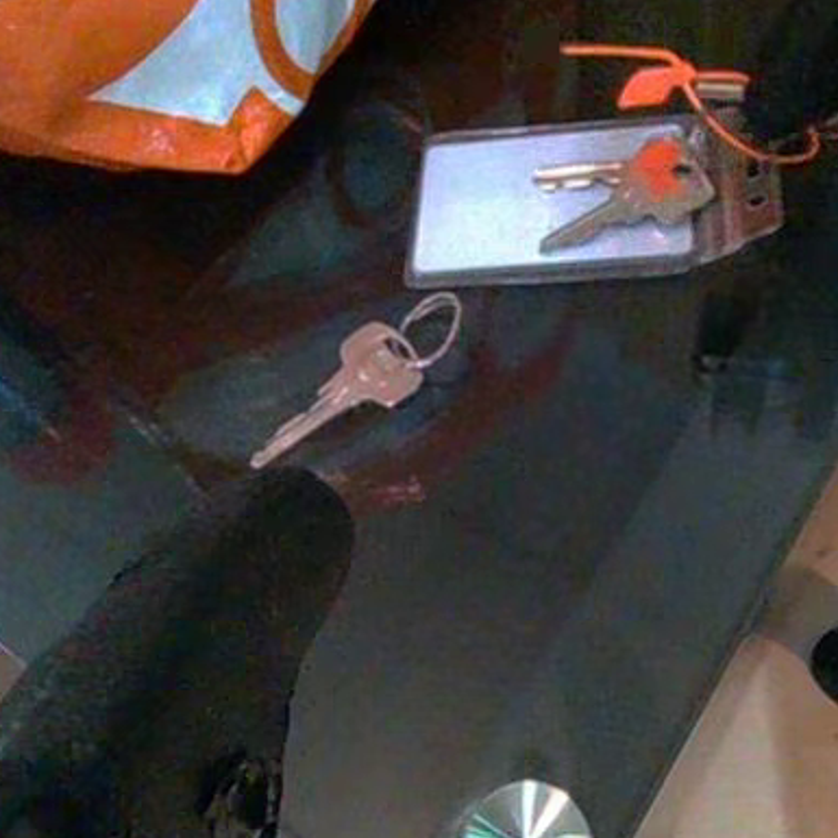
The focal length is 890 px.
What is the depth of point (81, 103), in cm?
25.0
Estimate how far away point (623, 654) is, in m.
0.197
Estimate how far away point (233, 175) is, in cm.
28.7
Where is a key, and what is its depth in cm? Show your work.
Position in the image: (377, 375)
Edge pixels: (253, 456), (396, 353)
Span in pixels = sqrt((396 - 253)^2 + (456 - 353)^2) = 176 px
Physical span ≈ 4.8 cm
Distance from the camera = focal length * physical span / span in pixels = 890 * 4.8 / 176 = 24.3 cm
